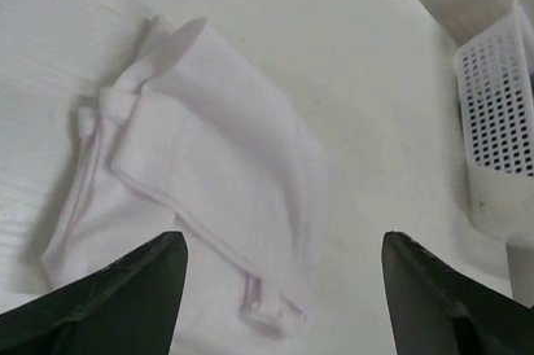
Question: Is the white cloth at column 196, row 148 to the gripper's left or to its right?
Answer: Left

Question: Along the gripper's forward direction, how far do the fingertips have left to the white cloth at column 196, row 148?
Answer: About 5.1in

